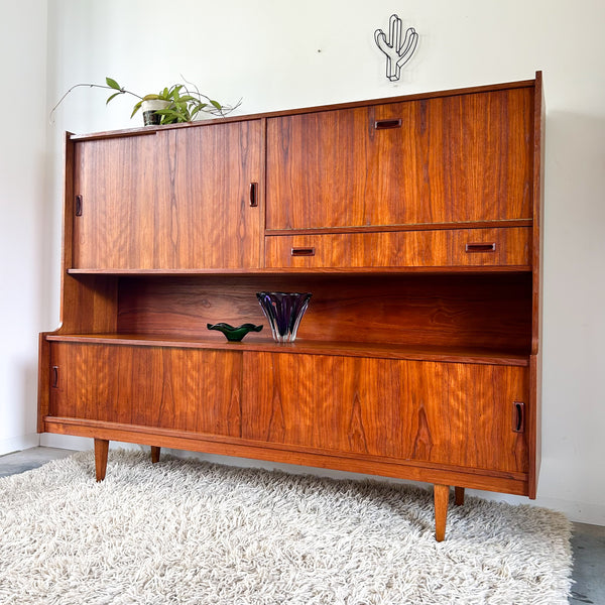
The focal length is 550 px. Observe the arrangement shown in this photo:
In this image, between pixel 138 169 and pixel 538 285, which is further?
pixel 138 169

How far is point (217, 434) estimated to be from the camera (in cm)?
184

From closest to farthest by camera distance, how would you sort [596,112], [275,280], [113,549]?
[113,549]
[596,112]
[275,280]

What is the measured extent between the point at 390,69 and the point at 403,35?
0.13 m

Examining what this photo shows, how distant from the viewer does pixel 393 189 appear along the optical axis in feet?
5.56

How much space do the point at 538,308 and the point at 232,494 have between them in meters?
1.20

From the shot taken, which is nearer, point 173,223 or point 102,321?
point 173,223

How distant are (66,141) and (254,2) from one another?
0.98 metres

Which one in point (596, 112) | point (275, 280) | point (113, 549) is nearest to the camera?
point (113, 549)

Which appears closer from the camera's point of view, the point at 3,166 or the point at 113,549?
the point at 113,549

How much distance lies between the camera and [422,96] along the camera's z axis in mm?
1655

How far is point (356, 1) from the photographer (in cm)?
214

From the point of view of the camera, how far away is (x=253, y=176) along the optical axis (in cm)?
187

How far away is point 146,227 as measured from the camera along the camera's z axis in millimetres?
2033

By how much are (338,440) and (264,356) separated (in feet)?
1.16

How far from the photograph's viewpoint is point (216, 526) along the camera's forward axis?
5.36 feet

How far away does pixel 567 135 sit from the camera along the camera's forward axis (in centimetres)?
187

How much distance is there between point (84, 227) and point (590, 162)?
1.86 metres

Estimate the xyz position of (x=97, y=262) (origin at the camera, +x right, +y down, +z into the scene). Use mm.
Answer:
(-796, -155, 2119)

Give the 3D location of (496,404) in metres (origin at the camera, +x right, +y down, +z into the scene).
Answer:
(0.53, 0.28, 1.49)

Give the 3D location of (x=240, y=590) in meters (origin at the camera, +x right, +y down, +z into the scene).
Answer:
(-0.14, 0.67, 1.28)

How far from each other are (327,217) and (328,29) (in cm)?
91

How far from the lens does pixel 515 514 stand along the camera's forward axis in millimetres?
1806
